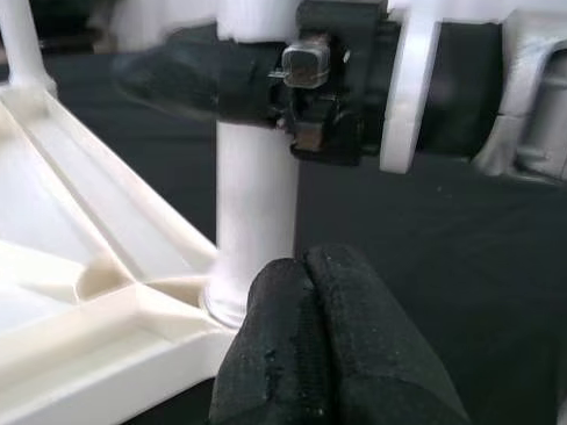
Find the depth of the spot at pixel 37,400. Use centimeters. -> 17.5 cm
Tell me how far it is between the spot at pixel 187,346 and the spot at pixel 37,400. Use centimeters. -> 6.0 cm
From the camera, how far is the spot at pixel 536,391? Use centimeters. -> 24.5 cm
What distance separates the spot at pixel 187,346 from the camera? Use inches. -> 7.9 in
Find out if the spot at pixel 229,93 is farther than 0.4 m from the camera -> Nope
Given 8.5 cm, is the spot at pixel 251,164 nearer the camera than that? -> Nope
